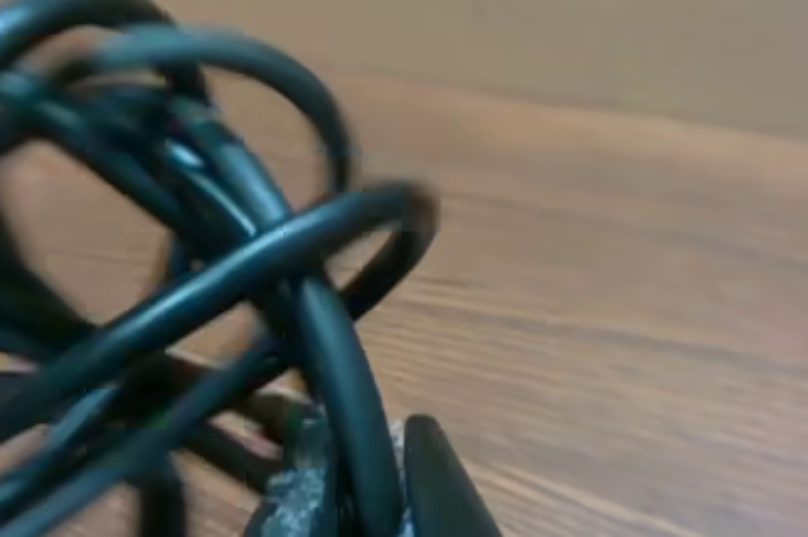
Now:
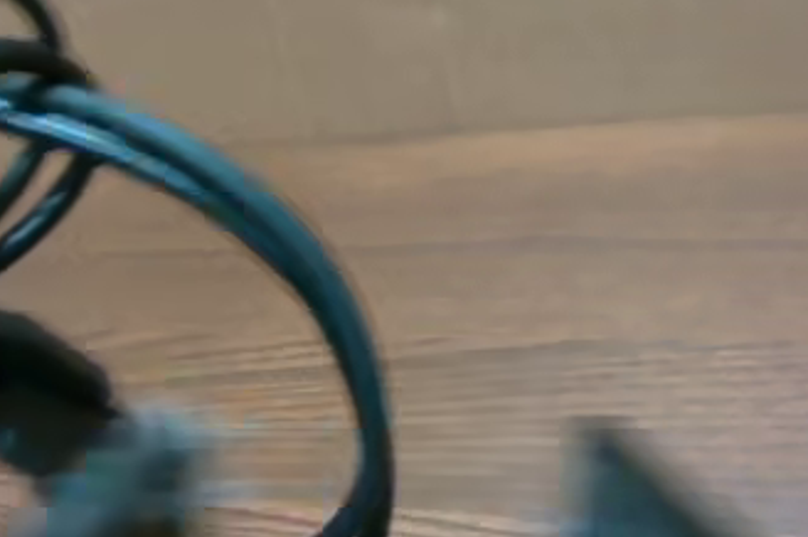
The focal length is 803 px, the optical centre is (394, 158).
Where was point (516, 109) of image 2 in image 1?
[684, 98]
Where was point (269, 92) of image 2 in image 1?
[434, 28]
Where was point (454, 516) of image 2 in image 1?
[555, 486]
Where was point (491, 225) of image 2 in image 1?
[638, 210]
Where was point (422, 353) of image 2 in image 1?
[547, 320]
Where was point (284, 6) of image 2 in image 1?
out of view
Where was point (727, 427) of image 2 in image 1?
out of view
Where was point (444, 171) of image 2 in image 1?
[596, 145]
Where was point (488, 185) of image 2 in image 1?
[641, 170]
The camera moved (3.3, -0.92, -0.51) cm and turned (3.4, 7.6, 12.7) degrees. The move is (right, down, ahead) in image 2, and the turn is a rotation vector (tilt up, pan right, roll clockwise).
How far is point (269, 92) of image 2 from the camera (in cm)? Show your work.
Match in image 1: (434, 28)
Lens distortion: small
With the camera's turn undone = (434, 28) rotated by (-3.4, -7.6, -12.7) degrees = (304, 82)
Parallax in x = 304 - 269 = 35 px
Pixels from centre = 304 - 394 = -90 px
Depth = (focal length * move right - pixels from centre * move ahead) / parallax = (803 * 3.3 - (-90) * (-0.51)) / 35 = (2649.9 - 45.9) / 35 = 2604 / 35 = 74.4 cm
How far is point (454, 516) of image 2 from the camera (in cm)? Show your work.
Match in image 1: (555, 486)
Lens distortion: small
With the camera's turn undone = (555, 486) rotated by (-3.4, -7.6, -12.7) degrees = (523, 502)
Parallax in x = 523 - 454 = 69 px
Pixels from centre = 523 - 394 = 129 px
Depth = (focal length * move right - pixels from centre * move ahead) / parallax = (803 * 3.3 - 129 * (-0.51)) / 69 = (2649.9 - (-65.79)) / 69 = 2715.69 / 69 = 39.4 cm
